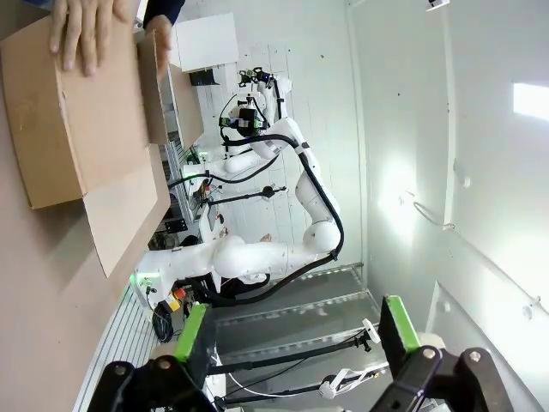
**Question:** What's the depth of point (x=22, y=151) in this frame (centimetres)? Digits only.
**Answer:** 29.0

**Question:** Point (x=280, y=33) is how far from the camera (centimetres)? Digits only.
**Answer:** 229.0

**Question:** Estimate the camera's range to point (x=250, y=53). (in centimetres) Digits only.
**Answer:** 227.8

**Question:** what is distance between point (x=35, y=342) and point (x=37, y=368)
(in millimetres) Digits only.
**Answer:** 33

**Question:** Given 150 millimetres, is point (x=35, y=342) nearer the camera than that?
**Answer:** nope

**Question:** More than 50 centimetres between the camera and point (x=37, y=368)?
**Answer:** nope

